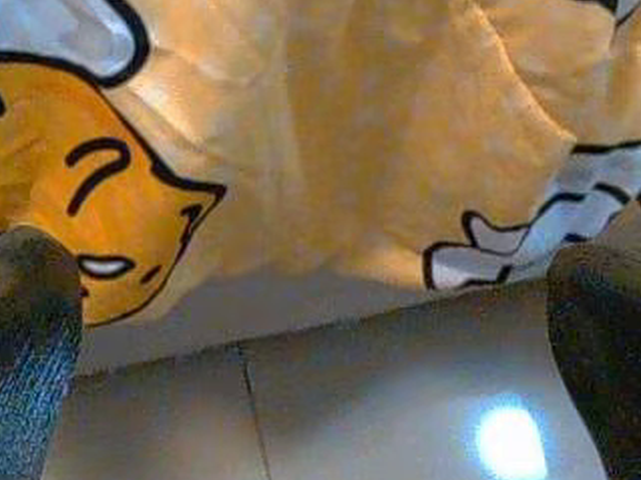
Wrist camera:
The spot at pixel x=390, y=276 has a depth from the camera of 50.4 centimetres.
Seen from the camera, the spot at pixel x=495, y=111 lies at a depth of 36.4 centimetres.
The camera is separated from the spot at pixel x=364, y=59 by 33.7 centimetres.
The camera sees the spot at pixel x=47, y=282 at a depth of 9.0 centimetres.
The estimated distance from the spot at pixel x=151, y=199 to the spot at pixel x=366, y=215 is 15.2 centimetres.
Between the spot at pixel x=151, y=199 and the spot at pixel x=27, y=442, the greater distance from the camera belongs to the spot at pixel x=151, y=199.
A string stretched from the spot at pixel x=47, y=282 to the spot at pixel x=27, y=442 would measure 1.8 centimetres.
